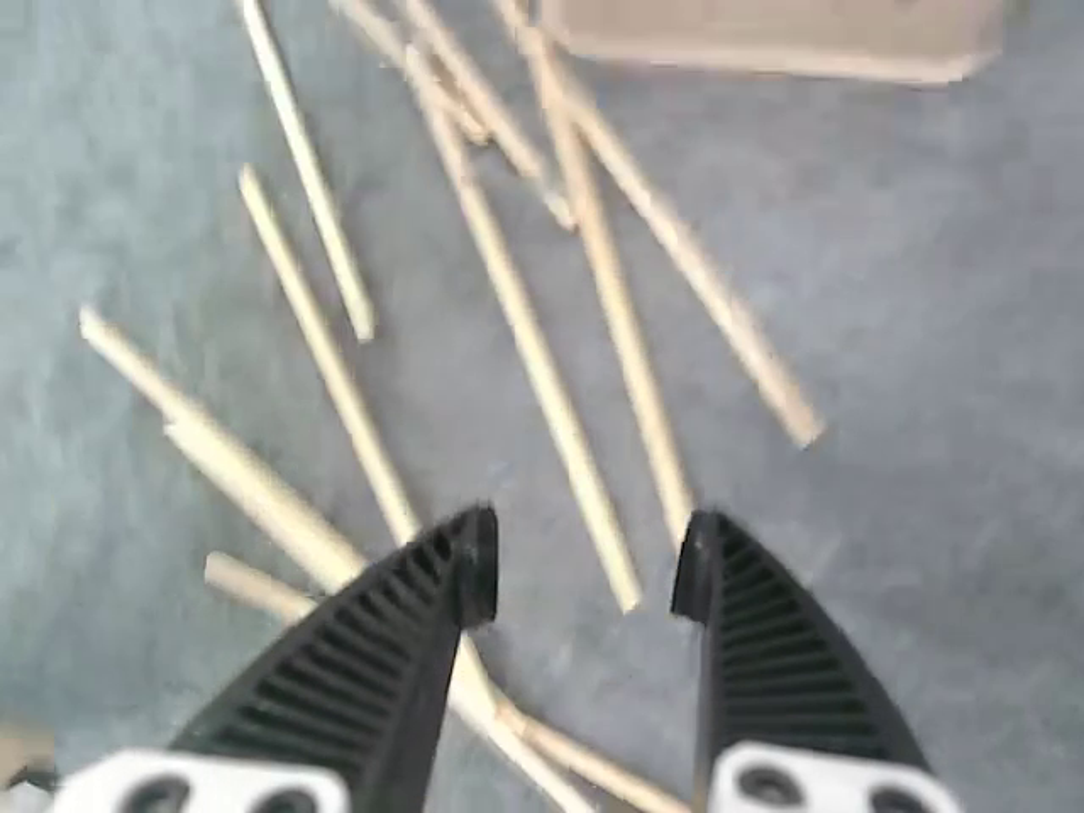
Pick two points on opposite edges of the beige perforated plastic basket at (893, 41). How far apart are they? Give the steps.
Actual size ~ 14.1 cm
Opposite edges: (559, 42), (1001, 42)
Apparent size = 1001 - 559 = 442 px
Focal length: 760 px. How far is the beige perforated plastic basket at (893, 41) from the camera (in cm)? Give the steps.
Distance from the camera = focal length * actual size / apparent size = 760 * 14.1 / 442 = 24.2 cm
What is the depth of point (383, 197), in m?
0.25
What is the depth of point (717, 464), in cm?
22.9
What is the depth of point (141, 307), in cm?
25.3
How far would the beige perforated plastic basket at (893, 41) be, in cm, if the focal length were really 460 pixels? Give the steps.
Distance from the camera = focal length * actual size / apparent size = 460 * 14.1 / 442 = 14.7 cm
